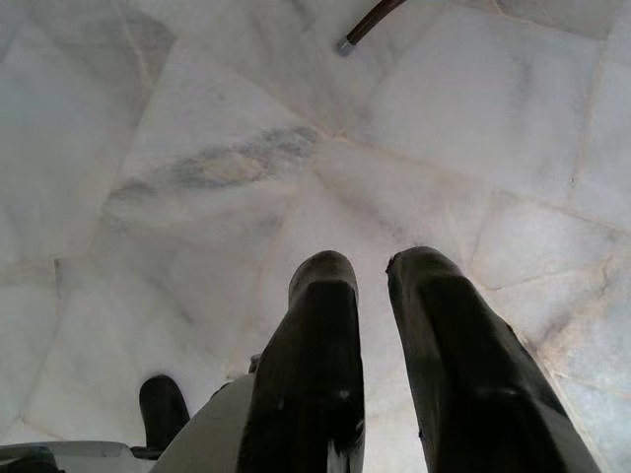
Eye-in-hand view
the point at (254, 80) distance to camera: 707 mm
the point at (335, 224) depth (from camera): 661 mm
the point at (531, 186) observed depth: 639 mm
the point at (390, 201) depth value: 657 mm
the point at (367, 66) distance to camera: 687 mm
